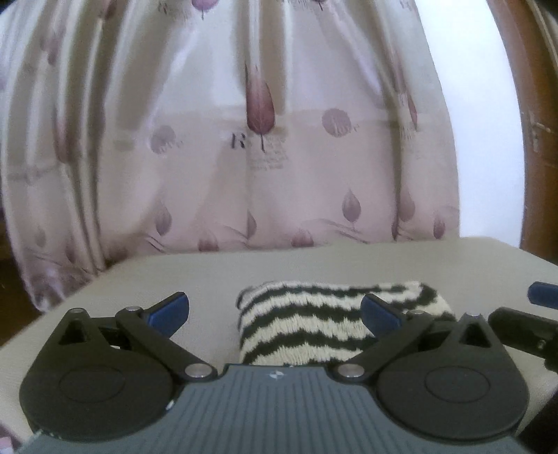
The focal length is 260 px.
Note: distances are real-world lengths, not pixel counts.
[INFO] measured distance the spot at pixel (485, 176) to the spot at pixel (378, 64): 0.51 m
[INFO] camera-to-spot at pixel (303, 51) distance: 0.55 m
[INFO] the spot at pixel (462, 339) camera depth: 0.07 m
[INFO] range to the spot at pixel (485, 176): 0.66 m
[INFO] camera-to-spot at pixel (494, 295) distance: 0.35 m
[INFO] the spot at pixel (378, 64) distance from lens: 0.57 m
